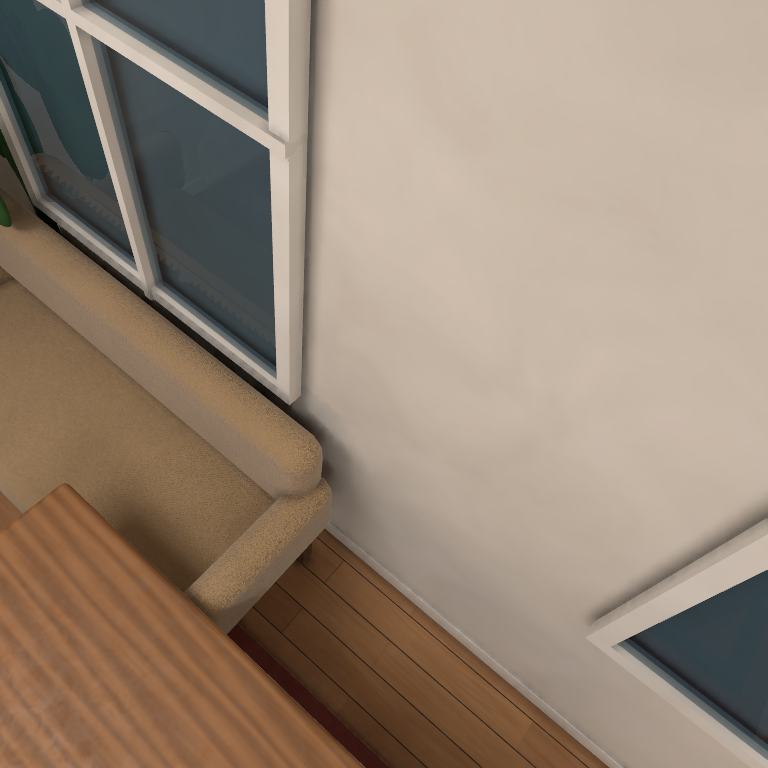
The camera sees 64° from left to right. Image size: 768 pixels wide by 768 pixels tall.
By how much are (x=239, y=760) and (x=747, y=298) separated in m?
1.389

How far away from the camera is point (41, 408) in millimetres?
2145

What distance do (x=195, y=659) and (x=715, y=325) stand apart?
1353 millimetres

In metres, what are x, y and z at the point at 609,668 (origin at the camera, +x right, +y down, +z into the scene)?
(0.635, 0.801, 1.734)

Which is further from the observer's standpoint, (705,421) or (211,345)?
(211,345)

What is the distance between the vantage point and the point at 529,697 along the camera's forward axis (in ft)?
7.369

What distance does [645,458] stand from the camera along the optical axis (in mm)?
1130

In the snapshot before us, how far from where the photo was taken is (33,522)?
5.375 ft

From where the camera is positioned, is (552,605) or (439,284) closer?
(439,284)

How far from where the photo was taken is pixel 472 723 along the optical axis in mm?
2203

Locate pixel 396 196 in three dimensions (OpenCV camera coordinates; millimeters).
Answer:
(23, -340, 1118)

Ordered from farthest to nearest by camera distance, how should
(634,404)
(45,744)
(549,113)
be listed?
(45,744)
(634,404)
(549,113)

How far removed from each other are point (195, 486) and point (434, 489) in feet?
2.746

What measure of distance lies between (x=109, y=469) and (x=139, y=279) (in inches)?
25.09

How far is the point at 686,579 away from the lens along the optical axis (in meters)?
1.179

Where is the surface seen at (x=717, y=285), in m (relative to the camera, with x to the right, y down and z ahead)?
(0.454, -0.134, 0.838)

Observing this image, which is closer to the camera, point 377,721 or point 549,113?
point 549,113

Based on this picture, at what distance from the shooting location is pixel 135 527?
1955mm

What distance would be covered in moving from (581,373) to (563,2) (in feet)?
1.915

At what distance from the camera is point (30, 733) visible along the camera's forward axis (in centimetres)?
137.8

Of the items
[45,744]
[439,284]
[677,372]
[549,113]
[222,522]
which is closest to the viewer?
[549,113]

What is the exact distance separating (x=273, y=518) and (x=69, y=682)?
624mm

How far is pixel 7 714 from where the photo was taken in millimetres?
1392
